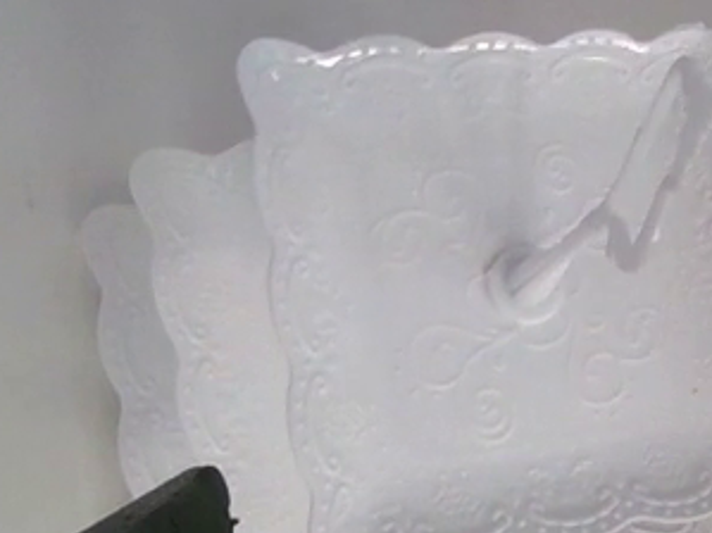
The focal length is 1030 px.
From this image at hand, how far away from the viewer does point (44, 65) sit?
1.854 ft

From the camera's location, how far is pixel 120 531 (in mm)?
117

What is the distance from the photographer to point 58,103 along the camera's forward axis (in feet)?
1.836

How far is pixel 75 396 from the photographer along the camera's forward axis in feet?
1.681

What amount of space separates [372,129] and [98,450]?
10.88 inches

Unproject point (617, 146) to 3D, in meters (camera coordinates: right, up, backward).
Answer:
(0.080, 0.037, -0.307)

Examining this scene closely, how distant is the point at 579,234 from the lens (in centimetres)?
27.2

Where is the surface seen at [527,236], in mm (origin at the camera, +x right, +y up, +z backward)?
(50, 9, -296)

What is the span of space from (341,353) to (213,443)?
0.120m

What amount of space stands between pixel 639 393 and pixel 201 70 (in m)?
0.359

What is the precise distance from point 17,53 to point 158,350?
0.172m

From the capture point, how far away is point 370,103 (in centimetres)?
29.5

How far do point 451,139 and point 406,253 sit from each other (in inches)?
1.47

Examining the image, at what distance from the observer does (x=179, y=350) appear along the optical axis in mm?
385

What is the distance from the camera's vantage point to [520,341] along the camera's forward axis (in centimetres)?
28.7

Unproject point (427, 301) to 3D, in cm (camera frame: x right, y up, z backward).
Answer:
(2.1, -1.0, -28.6)

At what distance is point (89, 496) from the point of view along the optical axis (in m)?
0.498

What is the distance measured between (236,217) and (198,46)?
0.700 ft
